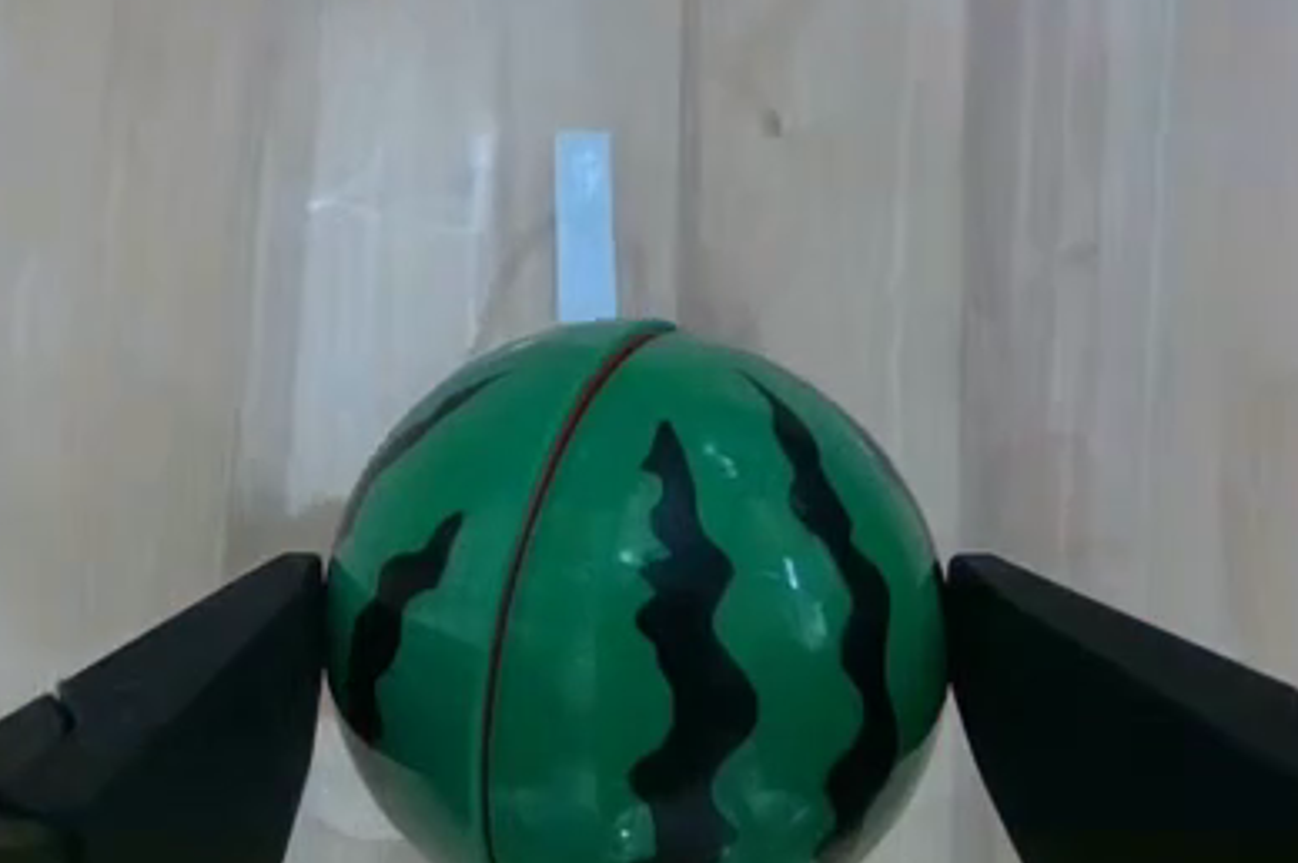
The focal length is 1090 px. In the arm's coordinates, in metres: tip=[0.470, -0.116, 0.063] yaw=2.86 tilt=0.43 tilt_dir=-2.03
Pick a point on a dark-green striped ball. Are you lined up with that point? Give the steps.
Dark-green striped ball: pixel (637, 627)
Spot straight below the gripper: (650, 613)
Offset right in the image ≈ -0.005 m
Offset up in the image ≈ 0.002 m
Image right, in the arm's axes = (cos(yaw), sin(yaw)) = (cos(2.86), sin(2.86)) = (-0.961, 0.278)
Image up, in the arm's axes = (-sin(yaw), cos(yaw)) = (-0.278, -0.961)
Move = offset right · image right + offset up · image up = -0.005 · (-0.961, 0.278) + 0.002 · (-0.278, -0.961) = (0.004, -0.003) m
New position = tip + move = (0.470, -0.116) + (0.004, -0.003) = (0.474, -0.119) m
Distance to move = √(0.004² + (-0.003)²) = 0.005 m
Lined up (within 0.02 m)? 0.005 < 0.02, so yes
